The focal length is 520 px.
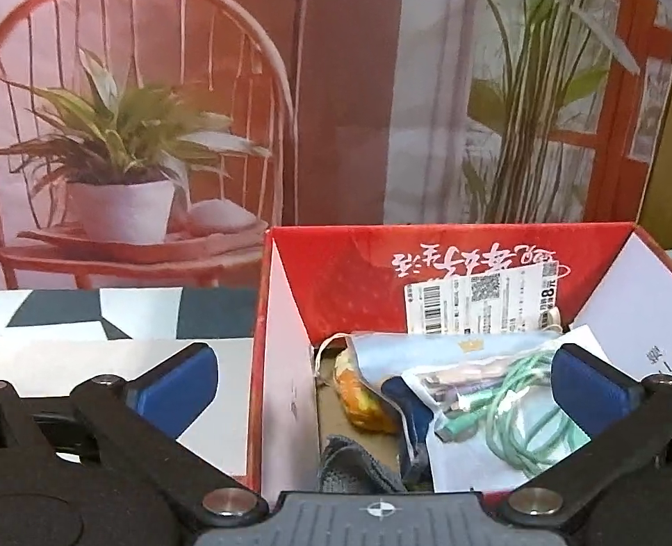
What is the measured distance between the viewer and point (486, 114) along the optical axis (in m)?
0.58

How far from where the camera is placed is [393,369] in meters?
0.35

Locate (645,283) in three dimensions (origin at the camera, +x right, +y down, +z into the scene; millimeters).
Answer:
(243, 13, 358)

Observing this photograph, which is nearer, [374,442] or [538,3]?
[374,442]

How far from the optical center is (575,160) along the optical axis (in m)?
0.62

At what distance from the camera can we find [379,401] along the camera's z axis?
1.175 feet

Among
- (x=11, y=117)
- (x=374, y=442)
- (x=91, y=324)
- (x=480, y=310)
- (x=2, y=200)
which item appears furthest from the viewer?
(x=2, y=200)

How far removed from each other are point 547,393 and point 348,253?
173mm

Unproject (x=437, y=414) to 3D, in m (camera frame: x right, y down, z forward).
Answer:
(0.058, 0.083, 0.291)

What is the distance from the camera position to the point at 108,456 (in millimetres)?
79

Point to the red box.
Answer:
(281, 312)

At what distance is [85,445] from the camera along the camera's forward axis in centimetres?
9.1

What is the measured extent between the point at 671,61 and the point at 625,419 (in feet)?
2.24

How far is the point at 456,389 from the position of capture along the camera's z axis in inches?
11.78

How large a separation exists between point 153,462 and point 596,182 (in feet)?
2.30

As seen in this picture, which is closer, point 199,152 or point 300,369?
point 300,369

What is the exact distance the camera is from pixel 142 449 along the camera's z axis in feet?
0.24

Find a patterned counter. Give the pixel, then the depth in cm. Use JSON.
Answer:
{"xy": [44, 304], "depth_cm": 49.6}

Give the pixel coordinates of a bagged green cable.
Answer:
[531, 410]

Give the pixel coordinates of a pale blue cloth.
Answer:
(427, 353)

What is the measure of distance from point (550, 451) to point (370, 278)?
0.18 metres
